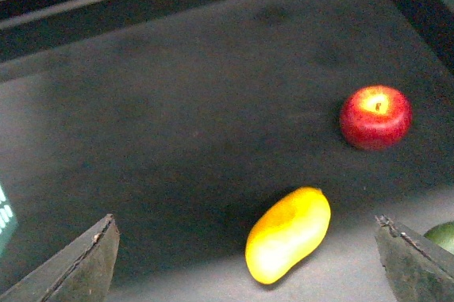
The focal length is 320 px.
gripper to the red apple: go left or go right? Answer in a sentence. To reach the red apple, the hand has to go right.
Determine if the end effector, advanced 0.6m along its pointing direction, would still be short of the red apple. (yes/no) No
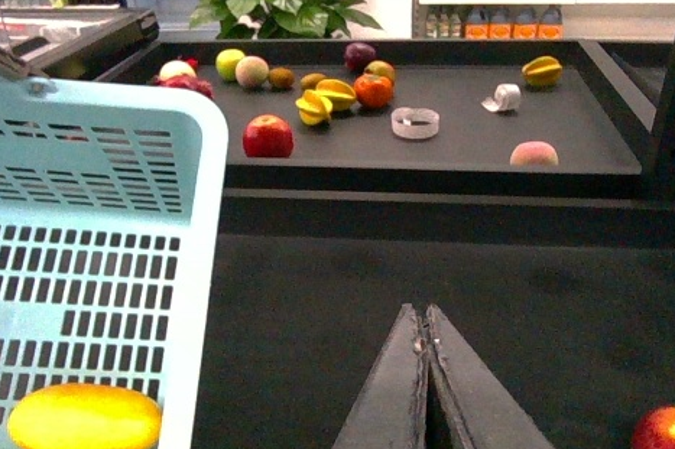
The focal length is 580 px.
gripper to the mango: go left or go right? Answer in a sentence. To reach the mango, the hand has to go left.
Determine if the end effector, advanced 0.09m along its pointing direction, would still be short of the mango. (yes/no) Yes
